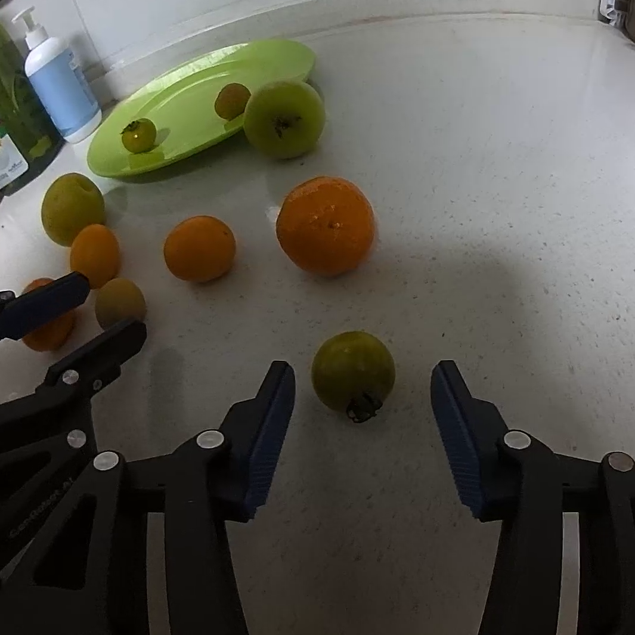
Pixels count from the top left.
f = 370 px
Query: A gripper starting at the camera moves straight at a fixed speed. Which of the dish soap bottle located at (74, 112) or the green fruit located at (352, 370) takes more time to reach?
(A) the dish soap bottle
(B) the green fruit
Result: A
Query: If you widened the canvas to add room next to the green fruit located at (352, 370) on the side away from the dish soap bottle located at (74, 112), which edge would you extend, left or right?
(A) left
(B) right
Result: B
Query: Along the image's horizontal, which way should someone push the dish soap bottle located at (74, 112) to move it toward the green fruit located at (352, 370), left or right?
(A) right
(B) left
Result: A
